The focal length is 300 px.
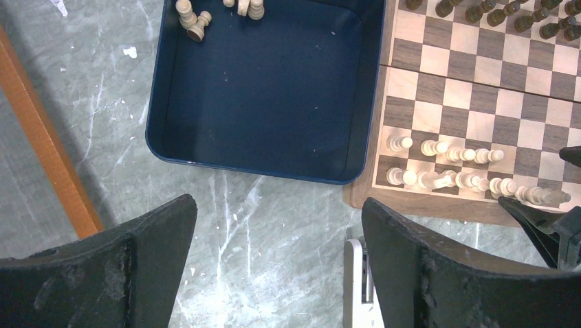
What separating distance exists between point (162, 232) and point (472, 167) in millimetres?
311

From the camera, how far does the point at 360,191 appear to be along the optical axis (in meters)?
0.292

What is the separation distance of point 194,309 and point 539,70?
441 mm

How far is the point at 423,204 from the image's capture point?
0.990 feet

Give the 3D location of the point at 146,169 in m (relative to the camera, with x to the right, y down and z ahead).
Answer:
(-0.141, 0.006, 0.288)

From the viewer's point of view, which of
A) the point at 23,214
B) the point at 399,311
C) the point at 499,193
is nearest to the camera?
the point at 399,311

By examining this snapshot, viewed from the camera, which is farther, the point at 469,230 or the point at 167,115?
the point at 469,230

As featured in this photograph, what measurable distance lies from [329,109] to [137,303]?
25.5 centimetres

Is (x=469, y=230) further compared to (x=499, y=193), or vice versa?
(x=469, y=230)

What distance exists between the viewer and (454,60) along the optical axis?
30.5 centimetres

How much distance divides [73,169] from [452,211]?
37.6 centimetres

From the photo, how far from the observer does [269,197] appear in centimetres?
30.4

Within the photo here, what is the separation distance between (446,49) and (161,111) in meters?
0.288

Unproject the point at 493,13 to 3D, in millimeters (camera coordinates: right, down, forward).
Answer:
(208, -155, 303)

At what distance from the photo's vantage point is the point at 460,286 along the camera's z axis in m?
0.062

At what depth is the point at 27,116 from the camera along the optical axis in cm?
25.0

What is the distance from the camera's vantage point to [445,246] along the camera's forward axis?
84 millimetres

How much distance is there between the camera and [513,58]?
31.4 cm

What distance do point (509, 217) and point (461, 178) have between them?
0.075m

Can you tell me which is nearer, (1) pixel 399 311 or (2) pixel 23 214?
(1) pixel 399 311

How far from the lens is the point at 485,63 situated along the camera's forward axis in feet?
1.016

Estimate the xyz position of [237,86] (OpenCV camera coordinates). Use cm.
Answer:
(-5.3, -7.8, 29.7)

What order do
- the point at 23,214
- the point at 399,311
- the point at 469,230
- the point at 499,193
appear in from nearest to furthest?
the point at 399,311
the point at 23,214
the point at 499,193
the point at 469,230
